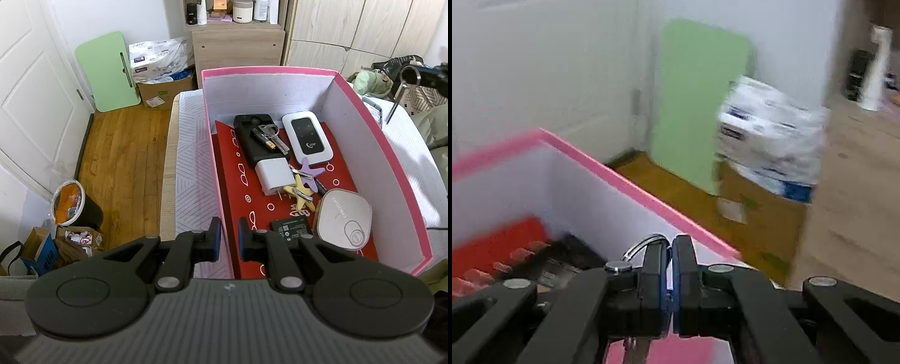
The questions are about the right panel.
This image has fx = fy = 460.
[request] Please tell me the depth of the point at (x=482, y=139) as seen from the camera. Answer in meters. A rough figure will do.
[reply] 1.3 meters
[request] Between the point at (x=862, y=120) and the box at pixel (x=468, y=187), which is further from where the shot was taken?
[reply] the point at (x=862, y=120)
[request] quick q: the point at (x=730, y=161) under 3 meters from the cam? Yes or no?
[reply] yes
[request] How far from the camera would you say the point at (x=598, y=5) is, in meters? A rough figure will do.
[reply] 1.5 meters
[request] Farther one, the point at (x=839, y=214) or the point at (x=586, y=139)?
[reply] the point at (x=586, y=139)
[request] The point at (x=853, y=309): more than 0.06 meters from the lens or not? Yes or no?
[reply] yes
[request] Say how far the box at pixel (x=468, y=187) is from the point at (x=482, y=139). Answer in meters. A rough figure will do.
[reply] 1.1 meters
